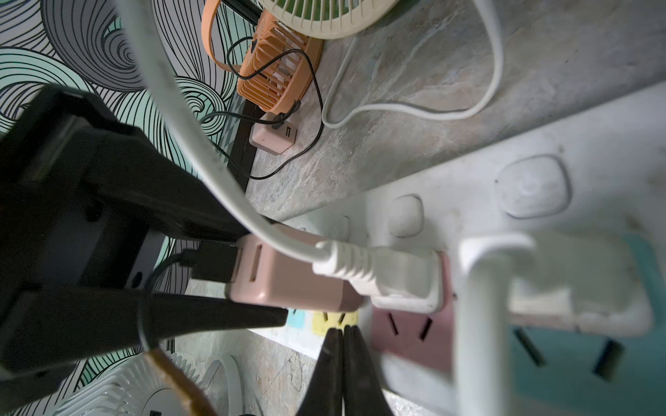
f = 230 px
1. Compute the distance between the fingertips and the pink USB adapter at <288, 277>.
0.034 m
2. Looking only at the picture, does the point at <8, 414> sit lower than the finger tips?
yes
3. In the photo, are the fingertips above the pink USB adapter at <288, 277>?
no
